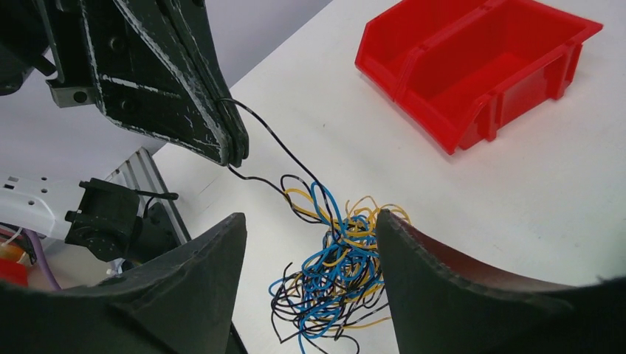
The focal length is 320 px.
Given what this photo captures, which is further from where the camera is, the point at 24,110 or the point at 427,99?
the point at 24,110

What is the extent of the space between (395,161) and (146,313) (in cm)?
38.6

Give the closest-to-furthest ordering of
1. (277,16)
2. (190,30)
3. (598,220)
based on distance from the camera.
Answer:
(190,30), (598,220), (277,16)

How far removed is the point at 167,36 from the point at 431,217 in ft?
1.022

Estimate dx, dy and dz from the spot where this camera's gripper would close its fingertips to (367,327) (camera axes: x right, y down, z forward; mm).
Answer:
(56, 131, 171)

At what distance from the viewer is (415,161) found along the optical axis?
0.405 m

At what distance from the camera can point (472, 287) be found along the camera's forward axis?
63 millimetres

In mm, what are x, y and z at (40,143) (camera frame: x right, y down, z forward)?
(-525, -70, 608)

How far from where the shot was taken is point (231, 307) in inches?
4.78

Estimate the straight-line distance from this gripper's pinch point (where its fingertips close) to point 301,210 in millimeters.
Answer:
286

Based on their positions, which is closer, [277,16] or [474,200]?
[474,200]

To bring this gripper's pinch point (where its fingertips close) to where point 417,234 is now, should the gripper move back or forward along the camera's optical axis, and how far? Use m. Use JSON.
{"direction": "back", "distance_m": 0.039}

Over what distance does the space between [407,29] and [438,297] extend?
507mm

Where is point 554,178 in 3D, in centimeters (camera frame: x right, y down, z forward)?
(25.0, -0.2, 32.7)

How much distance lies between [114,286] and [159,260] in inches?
0.97

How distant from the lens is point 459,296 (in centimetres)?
6.6

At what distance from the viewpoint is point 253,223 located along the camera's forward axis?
1.502 feet

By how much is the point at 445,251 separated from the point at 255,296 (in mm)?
340

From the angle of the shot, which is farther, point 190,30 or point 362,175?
point 362,175

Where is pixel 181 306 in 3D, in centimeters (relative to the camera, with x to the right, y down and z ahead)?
(-3.2, 3.1, 7.6)

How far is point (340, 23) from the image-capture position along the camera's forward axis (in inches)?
25.97

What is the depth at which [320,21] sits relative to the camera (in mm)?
701

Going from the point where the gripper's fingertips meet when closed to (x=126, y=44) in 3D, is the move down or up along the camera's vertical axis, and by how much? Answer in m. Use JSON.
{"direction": "up", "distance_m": 0.085}

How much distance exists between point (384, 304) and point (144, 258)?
350 mm

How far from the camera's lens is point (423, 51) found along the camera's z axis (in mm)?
389

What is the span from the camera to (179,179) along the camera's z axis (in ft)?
1.934

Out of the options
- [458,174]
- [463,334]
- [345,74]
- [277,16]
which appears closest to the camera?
[463,334]
